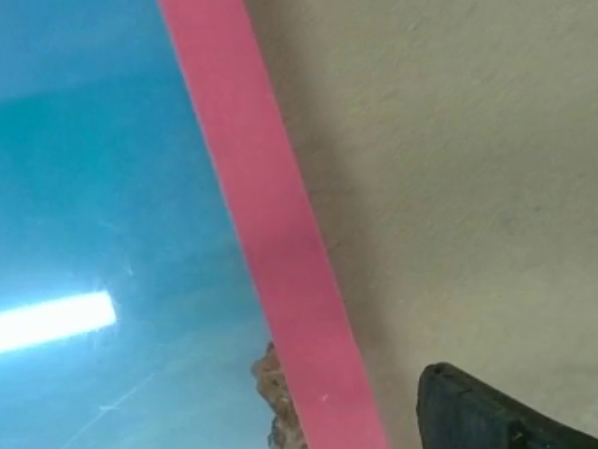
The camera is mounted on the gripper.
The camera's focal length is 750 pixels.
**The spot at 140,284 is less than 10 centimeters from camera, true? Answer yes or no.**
no

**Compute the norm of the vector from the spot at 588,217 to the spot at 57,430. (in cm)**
16.2 centimeters

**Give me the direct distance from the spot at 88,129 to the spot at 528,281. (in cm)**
13.0 centimeters

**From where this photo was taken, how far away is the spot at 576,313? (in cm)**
21.6 centimeters

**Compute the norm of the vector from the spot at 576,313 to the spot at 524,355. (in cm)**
1.8 centimeters

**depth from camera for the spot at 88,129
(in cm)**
20.8 centimeters

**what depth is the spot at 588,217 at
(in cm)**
21.5 centimeters

